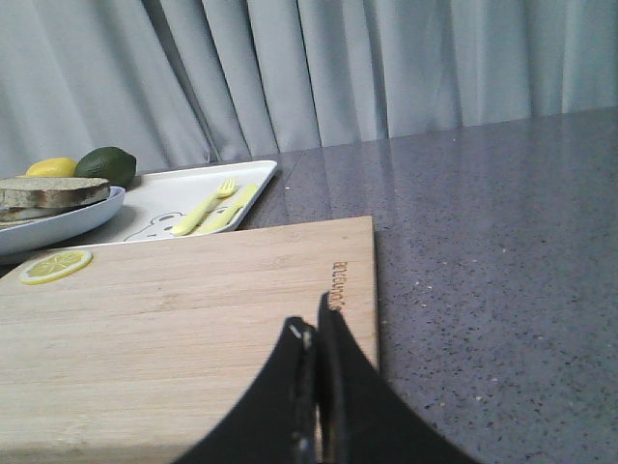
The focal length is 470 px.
[request] What is the depth value of the point at <141, 347>?
(a) 13.0 cm
(b) 28.2 cm
(c) 6.0 cm
[reply] b
[request] Depth reading at the point at <531, 336>?
(a) 25.8 cm
(b) 16.6 cm
[reply] a
[request] camera to the point at <38, 415> distance pls
(a) 81.9 cm
(b) 13.2 cm
(c) 44.5 cm
(d) 24.2 cm
[reply] d
